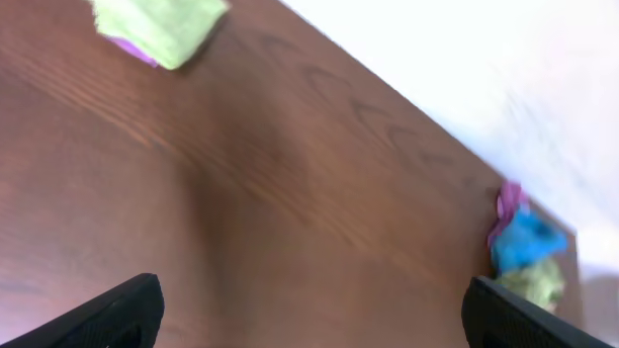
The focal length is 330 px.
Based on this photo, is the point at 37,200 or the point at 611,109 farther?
the point at 611,109

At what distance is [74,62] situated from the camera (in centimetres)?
38.4

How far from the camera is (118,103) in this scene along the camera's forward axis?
1.308 feet

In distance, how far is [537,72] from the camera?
571mm

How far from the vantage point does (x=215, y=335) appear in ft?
1.28

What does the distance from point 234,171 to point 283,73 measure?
19.8 cm

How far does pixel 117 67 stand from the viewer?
1.339ft

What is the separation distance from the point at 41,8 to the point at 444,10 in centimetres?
55.0

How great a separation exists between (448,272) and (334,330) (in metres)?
0.29

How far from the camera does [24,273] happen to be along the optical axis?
1.029ft

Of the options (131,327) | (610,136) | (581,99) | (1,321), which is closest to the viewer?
(131,327)

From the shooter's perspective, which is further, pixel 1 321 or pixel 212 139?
pixel 212 139

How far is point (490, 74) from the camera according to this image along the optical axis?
1.969 ft

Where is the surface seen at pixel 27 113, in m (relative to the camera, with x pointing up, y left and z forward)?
(0.064, 0.299, 0.347)

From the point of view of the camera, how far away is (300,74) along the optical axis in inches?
22.39

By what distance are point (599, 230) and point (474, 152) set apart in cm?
51.3

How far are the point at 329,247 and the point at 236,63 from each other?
0.32 meters

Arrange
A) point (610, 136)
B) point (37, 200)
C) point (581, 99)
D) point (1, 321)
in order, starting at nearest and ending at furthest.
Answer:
point (1, 321), point (37, 200), point (581, 99), point (610, 136)

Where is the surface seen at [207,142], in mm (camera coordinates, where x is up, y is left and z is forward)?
(43, 138, 447)

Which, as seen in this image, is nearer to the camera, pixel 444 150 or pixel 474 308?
pixel 474 308

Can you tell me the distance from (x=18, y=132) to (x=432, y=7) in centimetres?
57.7

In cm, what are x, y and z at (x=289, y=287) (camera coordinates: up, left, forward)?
(-15.9, 2.8, 45.7)

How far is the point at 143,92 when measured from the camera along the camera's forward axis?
417 mm
